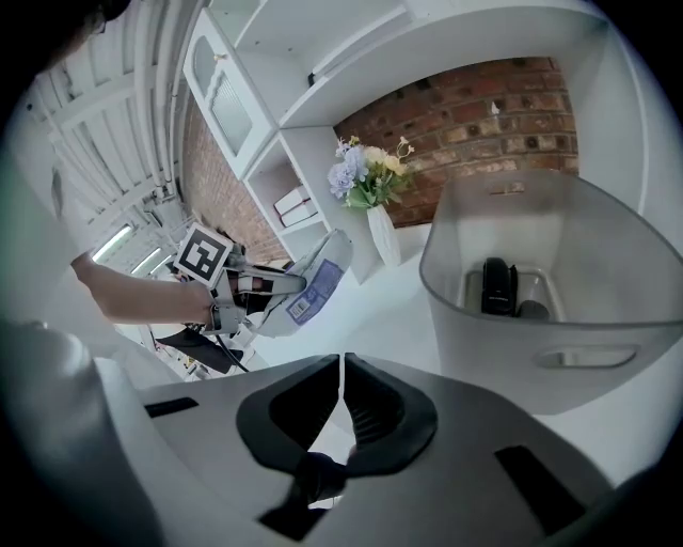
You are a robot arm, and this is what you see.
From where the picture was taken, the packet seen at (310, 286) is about 0.270 meters away.
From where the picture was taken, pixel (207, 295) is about 0.194 meters away.
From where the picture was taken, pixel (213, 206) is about 1.613 meters away.
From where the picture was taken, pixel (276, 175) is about 0.572 meters away.
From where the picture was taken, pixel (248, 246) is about 1.750 meters away.
